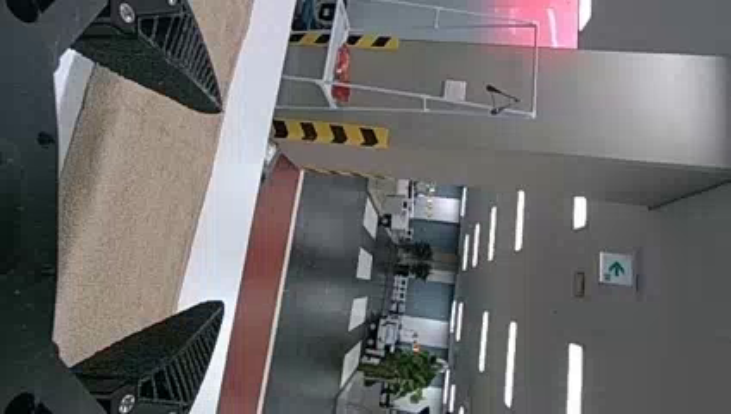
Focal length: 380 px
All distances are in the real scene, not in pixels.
From pixel 643,352 to pixel 499,154 it is 1.83 m.
The distance between the lens and pixel 309,328 is 4.01 m.
From the lens, pixel 643,352 is about 2.62 m away.
In this image, the depth of pixel 447,306 is roughly 13.95 m.
